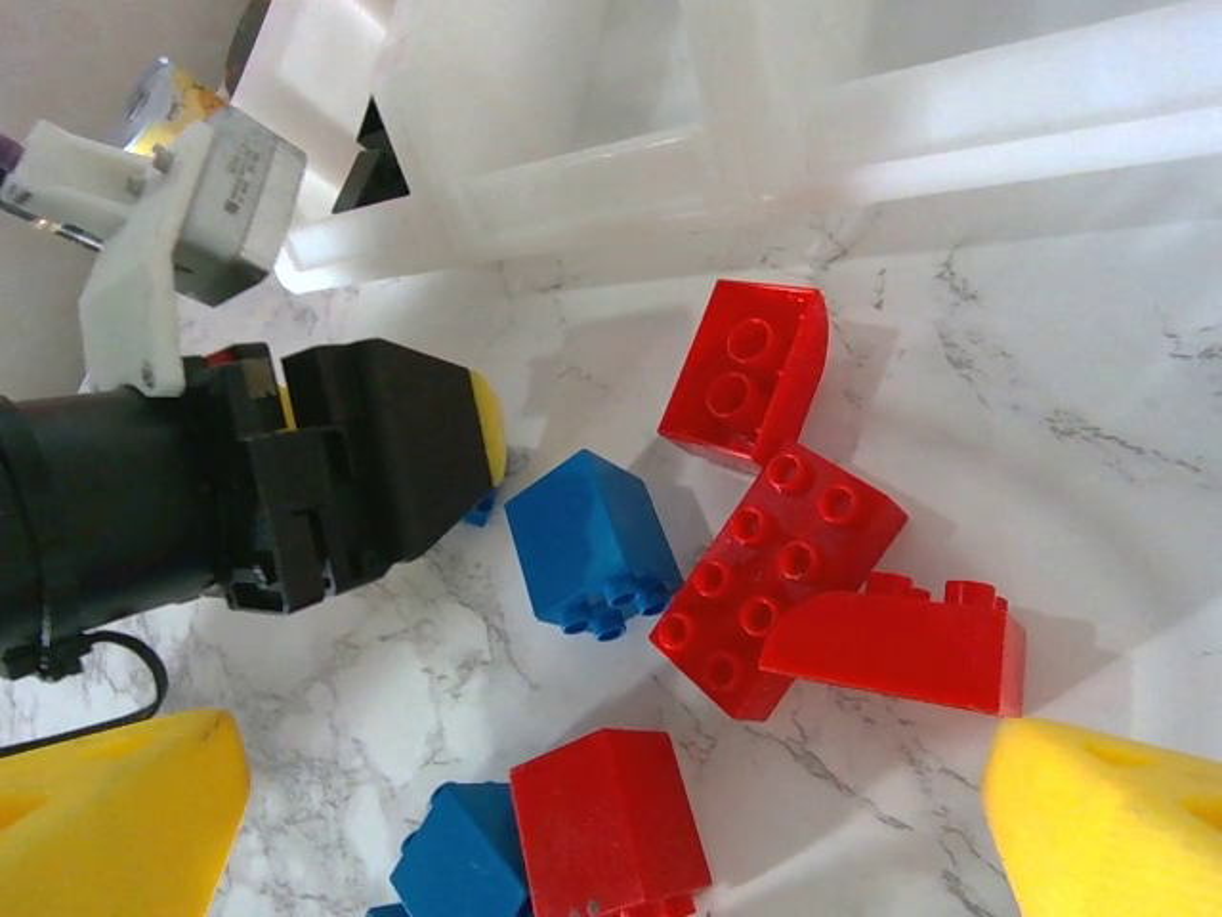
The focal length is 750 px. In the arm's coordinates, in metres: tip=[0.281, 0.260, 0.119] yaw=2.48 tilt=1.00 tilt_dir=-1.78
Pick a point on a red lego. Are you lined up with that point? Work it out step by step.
Red lego: at (613, 849)
Going straight down, the gripper lands at: (873, 778)
Error right in the picture ~ -0.051 m
Error up in the picture ~ -0.014 m
Picture right, in the arm's axes = (cos(yaw), sin(yaw)) = (cos(2.48), sin(2.48)) = (-0.789, 0.614)
Picture up, in the arm's axes = (-sin(yaw), cos(yaw)) = (-0.614, -0.789)
Move = error right * picture right + error up * picture up = -0.051 * (-0.789, 0.614) + (-0.014) * (-0.614, -0.789) = (0.049, -0.020) m
Goal = tip + move = (0.281, 0.260) + (0.049, -0.020) = (0.330, 0.240) m
Length of the move = sqrt(0.049**2 + (-0.020)**2) = 0.053 m
Lined up (within 0.02 m)? 0.053 >= 0.02, so no
